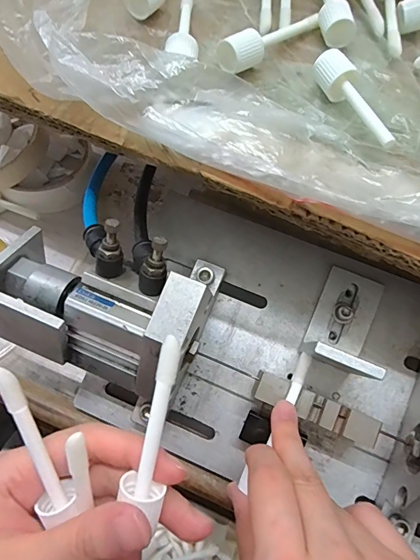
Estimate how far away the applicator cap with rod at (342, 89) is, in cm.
20.9
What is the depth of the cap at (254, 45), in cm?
23.2
